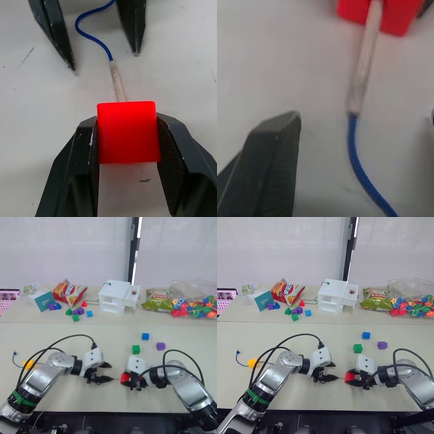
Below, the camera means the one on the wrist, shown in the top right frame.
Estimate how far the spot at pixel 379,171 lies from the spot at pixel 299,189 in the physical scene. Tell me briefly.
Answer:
About 0.025 m, straight-line.
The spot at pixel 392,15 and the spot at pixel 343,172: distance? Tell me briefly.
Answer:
approx 0.058 m
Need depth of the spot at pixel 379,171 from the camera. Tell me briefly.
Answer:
I'd say 0.097 m.
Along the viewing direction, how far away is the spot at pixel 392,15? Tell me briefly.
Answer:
The depth is 0.110 m.
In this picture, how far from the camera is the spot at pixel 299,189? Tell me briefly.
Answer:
It's 0.094 m away.
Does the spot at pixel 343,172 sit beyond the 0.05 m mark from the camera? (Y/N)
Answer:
Y
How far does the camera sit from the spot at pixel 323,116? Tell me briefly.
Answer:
The camera is 0.103 m from the spot at pixel 323,116.
